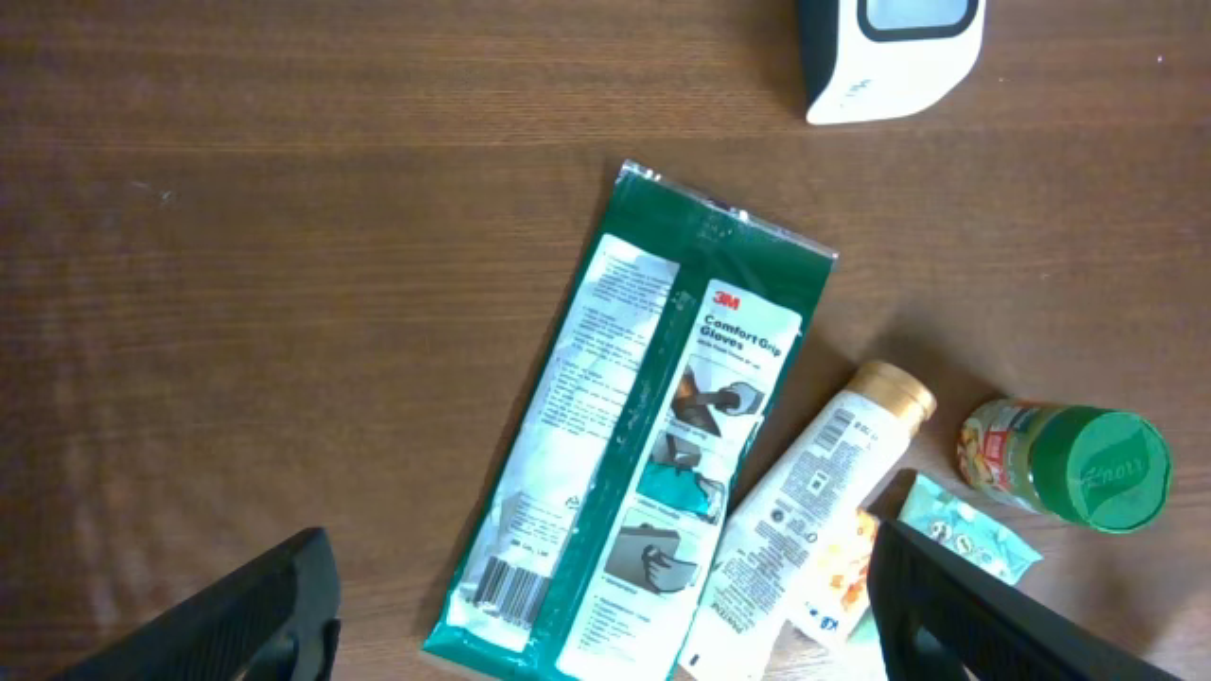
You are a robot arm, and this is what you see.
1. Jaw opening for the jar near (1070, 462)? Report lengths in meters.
approximately 0.061 meters
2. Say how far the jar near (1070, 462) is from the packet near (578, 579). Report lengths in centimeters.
approximately 27.4 centimeters
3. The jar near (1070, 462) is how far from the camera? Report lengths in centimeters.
approximately 32.5 centimeters
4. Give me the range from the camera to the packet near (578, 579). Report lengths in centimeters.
approximately 34.7 centimeters
